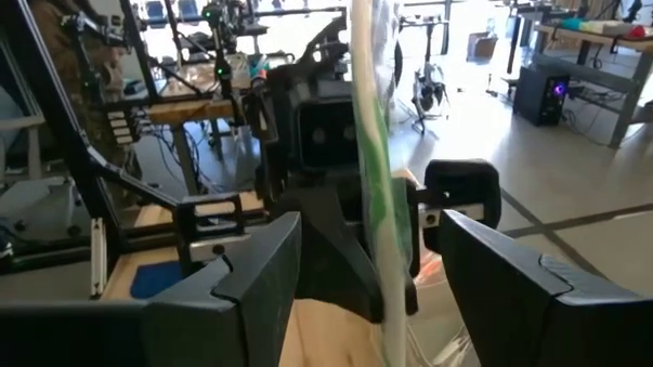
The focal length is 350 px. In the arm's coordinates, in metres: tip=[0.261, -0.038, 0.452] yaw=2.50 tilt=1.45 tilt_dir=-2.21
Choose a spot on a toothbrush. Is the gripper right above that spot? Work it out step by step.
Toothbrush: at (374, 140)
Going straight down, the gripper lands at: (381, 301)
Offset right in the image: about 0.001 m
Offset up in the image: about 0.027 m
Image right, in the arm's axes = (cos(yaw), sin(yaw)) = (cos(2.50), sin(2.50)) = (-0.801, 0.598)
Image up, in the arm's axes = (-sin(yaw), cos(yaw)) = (-0.598, -0.801)
Move = offset right * image right + offset up * image up = 0.001 * (-0.801, 0.598) + 0.027 * (-0.598, -0.801) = (-0.017, -0.021) m
Target = tip + move = (0.261, -0.038) + (-0.017, -0.021) = (0.244, -0.059) m
Distance to move = sqrt((-0.017)^2 + (-0.021)^2) = 0.027 m
Lined up (within 0.02 m)? 0.027 >= 0.02, so no
